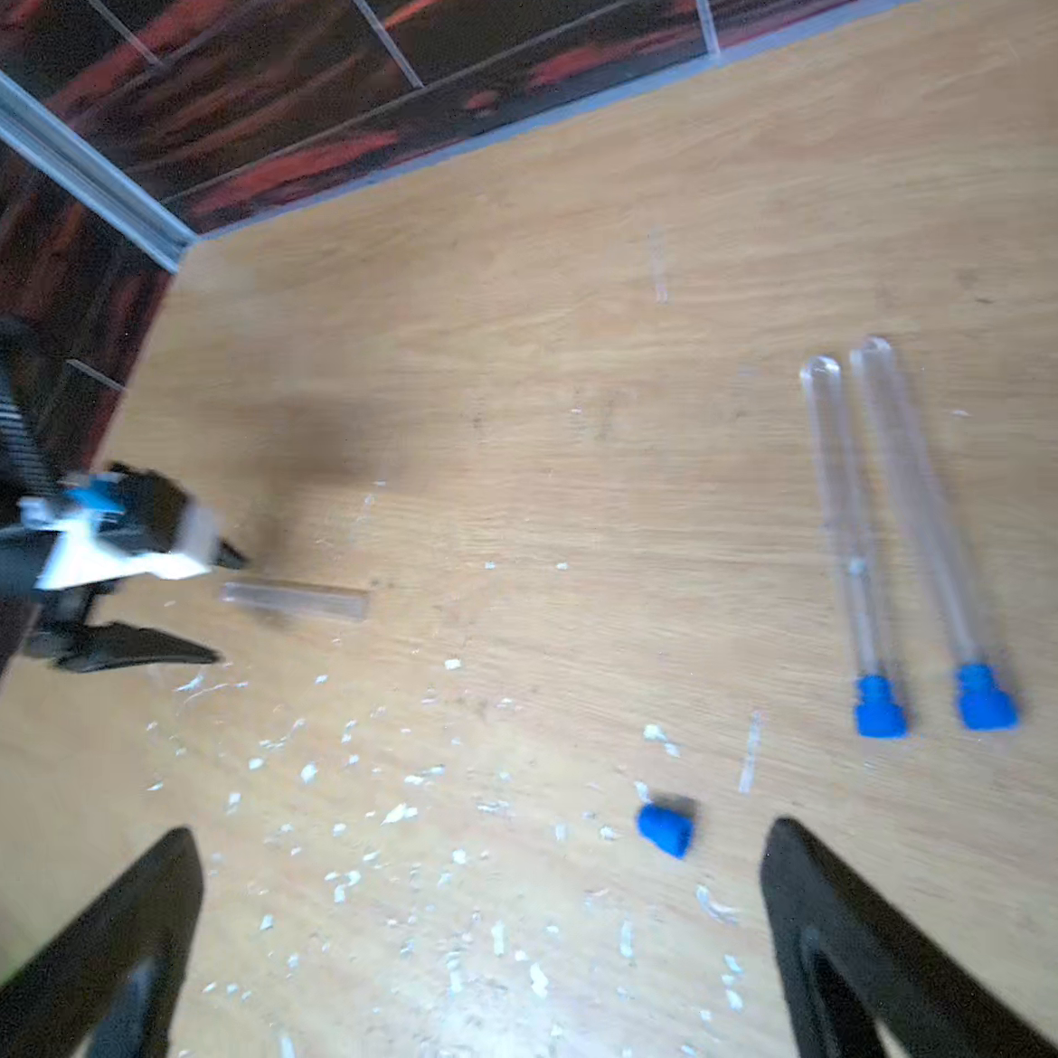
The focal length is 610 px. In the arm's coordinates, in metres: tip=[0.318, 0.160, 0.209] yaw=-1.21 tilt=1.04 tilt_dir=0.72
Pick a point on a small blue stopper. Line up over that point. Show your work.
Small blue stopper: at (876, 713)
Going straight down, the gripper lands at: (724, 851)
Offset right in the picture ≈ 0.063 m
Offset up in the picture ≈ 0.043 m
Picture right, in the arm's axes = (cos(yaw), sin(yaw)) = (cos(-1.21), sin(-1.21)) = (0.353, -0.936)
Picture up, in the arm's axes = (-sin(yaw), cos(yaw)) = (0.936, 0.353)
Move = offset right × picture right + offset up × picture up = 0.063 × (0.353, -0.936) + 0.043 × (0.936, 0.353) = (0.062, -0.044) m
Target = tip + move = (0.318, 0.160) + (0.062, -0.044) = (0.380, 0.116) m
Length of the move = √(0.062² + (-0.044)²) = 0.076 m
Lined up before moving (within 0.02 m)? 0.076 ≥ 0.02, so no
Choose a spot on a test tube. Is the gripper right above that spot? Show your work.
Test tube: at (822, 377)
Going straight down, the gripper lands at: (724, 851)
Offset right in the picture ≈ 0.078 m
Offset up in the picture ≈ 0.187 m
Picture right, in the arm's axes = (cos(yaw), sin(yaw)) = (cos(-1.21), sin(-1.21)) = (0.353, -0.936)
Picture up, in the arm's axes = (-sin(yaw), cos(yaw)) = (0.936, 0.353)
Move = offset right × picture right + offset up × picture up = 0.078 × (0.353, -0.936) + 0.187 × (0.936, 0.353) = (0.203, -0.007) m
Target = tip + move = (0.318, 0.160) + (0.203, -0.007) = (0.521, 0.153) m
Length of the move = √(0.203² + (-0.007)²) = 0.203 m
Lined up (within 0.02 m)? 0.203 ≥ 0.02, so no
